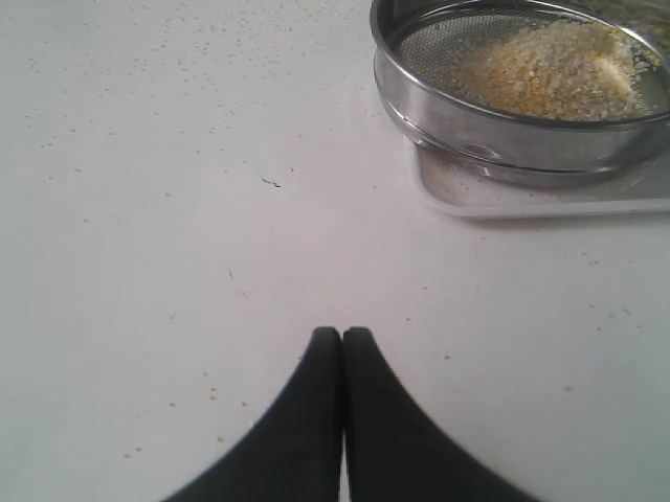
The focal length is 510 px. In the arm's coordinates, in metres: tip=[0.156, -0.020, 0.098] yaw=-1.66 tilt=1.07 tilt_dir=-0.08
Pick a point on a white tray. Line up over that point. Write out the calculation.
White tray: at (454, 190)
Spot straight below the gripper: (341, 492)
Offset right in the image: about 0.069 m
Offset up in the image: about 0.163 m
Image right, in the arm's axes = (cos(yaw), sin(yaw)) = (cos(-1.66), sin(-1.66)) = (-0.089, -0.996)
Image up, in the arm's axes = (-sin(yaw), cos(yaw)) = (0.996, -0.089)
Move = offset right * image right + offset up * image up = 0.069 * (-0.089, -0.996) + 0.163 * (0.996, -0.089) = (0.156, -0.083) m
Target = tip + move = (0.156, -0.020) + (0.156, -0.083) = (0.312, -0.103) m
Length of the move = sqrt(0.156^2 + (-0.083)^2) = 0.177 m
Already lined up (within 0.02 m)? 0.177 >= 0.02, so no
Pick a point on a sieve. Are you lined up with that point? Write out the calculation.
Sieve: at (424, 37)
Spot straight below the gripper: (341, 492)
Offset right in the image: about 0.064 m
Offset up in the image: about 0.305 m
Image right, in the arm's axes = (cos(yaw), sin(yaw)) = (cos(-1.66), sin(-1.66)) = (-0.089, -0.996)
Image up, in the arm's axes = (-sin(yaw), cos(yaw)) = (0.996, -0.089)
Move = offset right * image right + offset up * image up = 0.064 * (-0.089, -0.996) + 0.305 * (0.996, -0.089) = (0.298, -0.091) m
Target = tip + move = (0.156, -0.020) + (0.298, -0.091) = (0.454, -0.111) m
Length of the move = sqrt(0.298^2 + (-0.091)^2) = 0.312 m
Lined up (within 0.02 m)? 0.312 >= 0.02, so no
